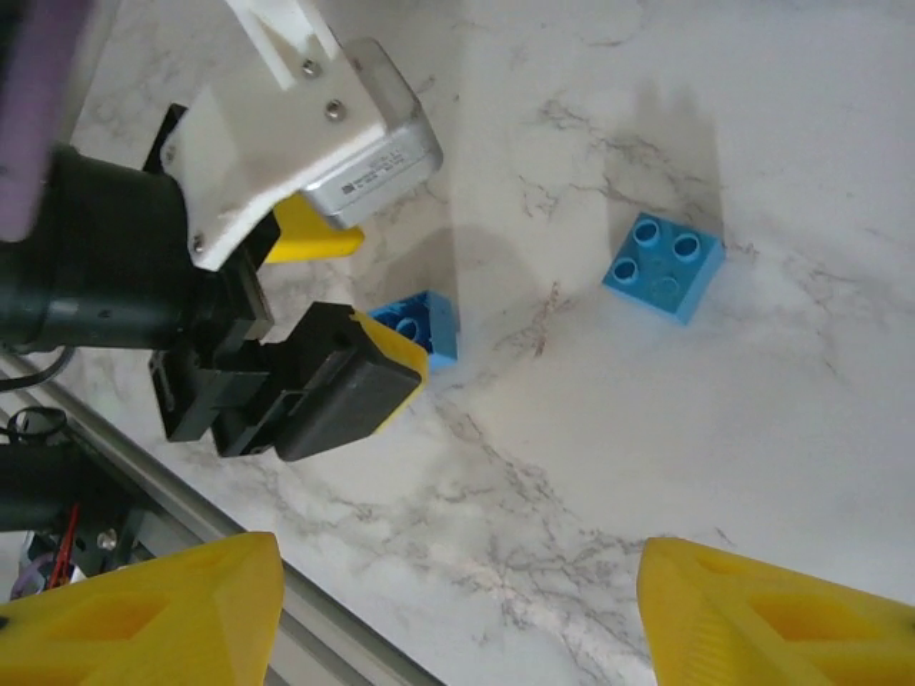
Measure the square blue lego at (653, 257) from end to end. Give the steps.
Actual size ~ 3.5 cm
Edge pixels: (621, 243), (708, 283)
Size in pixels = sqrt((708 - 621)**2 + (283 - 243)**2) = 96 px
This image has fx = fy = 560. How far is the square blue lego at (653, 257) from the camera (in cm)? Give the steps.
Distance = focal length * actual size / size in pixels = 560 * 3.5 / 96 = 20.4 cm
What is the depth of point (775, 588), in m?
0.07
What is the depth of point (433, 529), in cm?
25.7
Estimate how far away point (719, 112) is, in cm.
22.5
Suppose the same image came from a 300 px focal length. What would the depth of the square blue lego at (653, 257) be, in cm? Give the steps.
Distance = focal length * actual size / size in pixels = 300 * 3.5 / 96 = 10.9 cm
